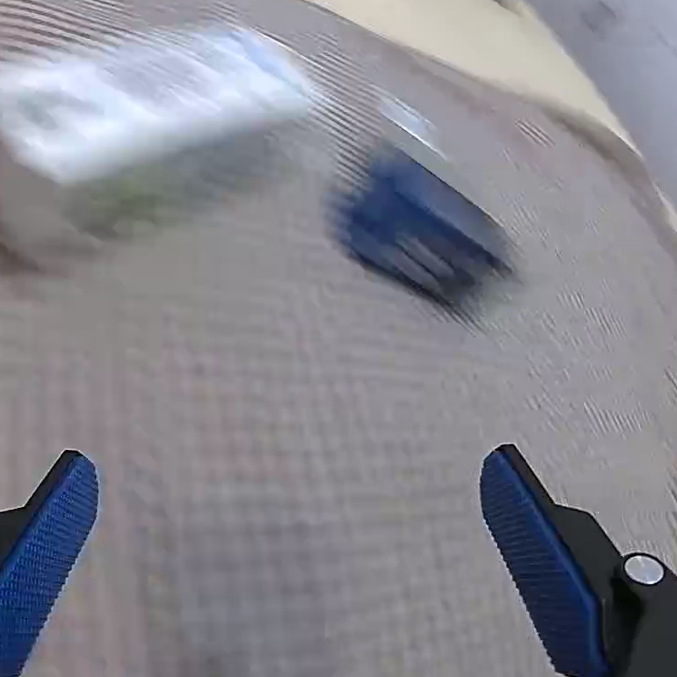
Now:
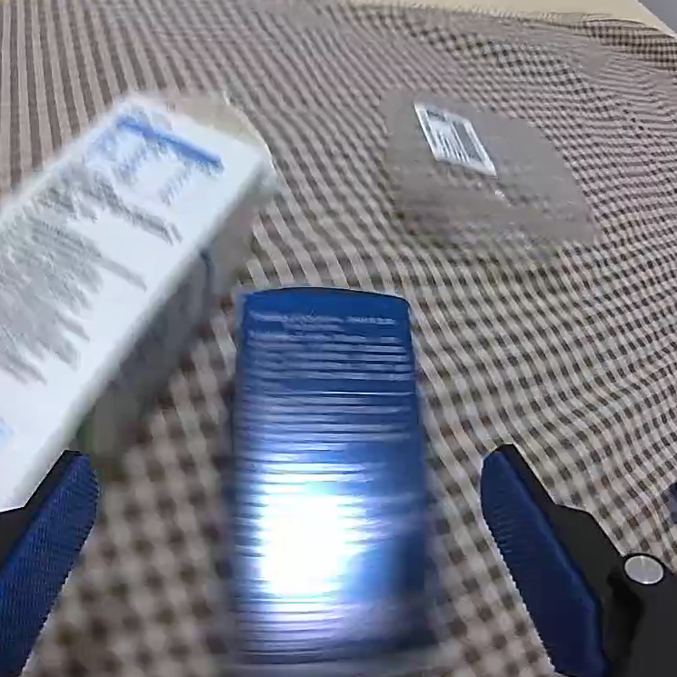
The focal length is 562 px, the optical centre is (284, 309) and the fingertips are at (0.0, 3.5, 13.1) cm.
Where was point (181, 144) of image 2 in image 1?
[252, 50]
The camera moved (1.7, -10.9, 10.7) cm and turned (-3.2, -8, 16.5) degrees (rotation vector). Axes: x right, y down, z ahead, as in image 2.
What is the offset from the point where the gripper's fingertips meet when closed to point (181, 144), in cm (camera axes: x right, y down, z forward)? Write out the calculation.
In image 1: (252, 50)
Lens distortion: too large to triangulate
Estimated depth ≈ 21.2 cm
Right of the camera ≈ -4.1 cm
Down from the camera ≈ -6.5 cm
Offset = (right, down, depth) - fingertips = (-4.1, -6.5, 21.2) - (0.0, 3.5, 13.1) = (-4.1, -10.0, 8.1) cm
Would closing now pinch that exact spot? no
